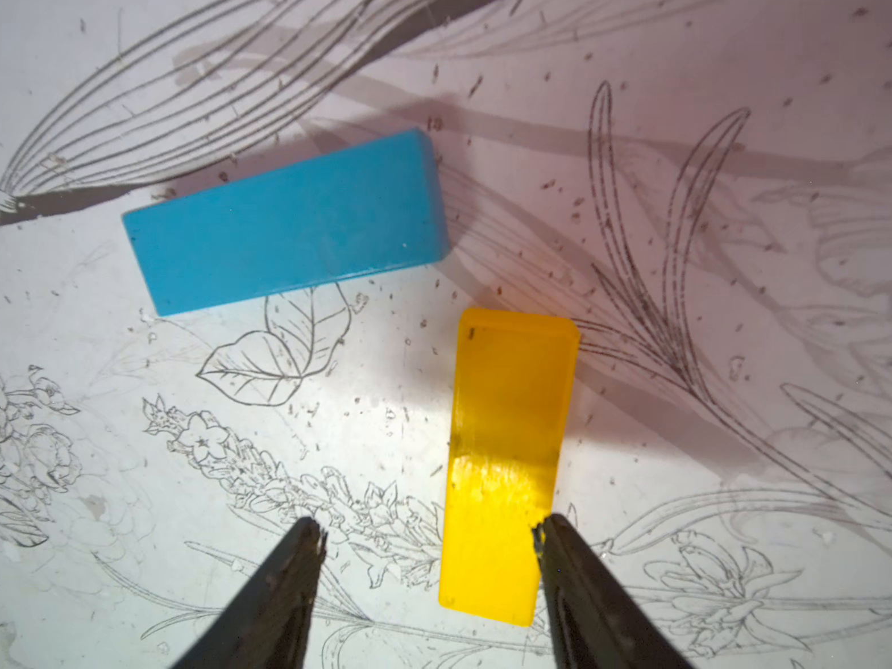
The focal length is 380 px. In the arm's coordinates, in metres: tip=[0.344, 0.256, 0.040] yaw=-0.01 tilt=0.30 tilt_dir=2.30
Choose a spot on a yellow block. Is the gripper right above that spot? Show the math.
Yellow block: pixel (508, 460)
Where the gripper would land: (443, 500)
Offset right in the image: about 0.017 m
Offset up in the image: about 0.014 m
Image right, in the arm's axes = (cos(yaw), sin(yaw)) = (cos(-0.01), sin(-0.01)) = (1.000, -0.010)
Image up, in the arm's axes = (-sin(yaw), cos(yaw)) = (0.010, 1.000)
Move = offset right * image right + offset up * image up = 0.017 * (1.000, -0.010) + 0.014 * (0.010, 1.000) = (0.017, 0.014) m
Goal = tip + move = (0.344, 0.256) + (0.017, 0.014) = (0.361, 0.270) m
Length of the move = sqrt(0.017^2 + 0.014^2) = 0.022 m
Lined up (within 0.02 m)? 0.022 >= 0.02, so no
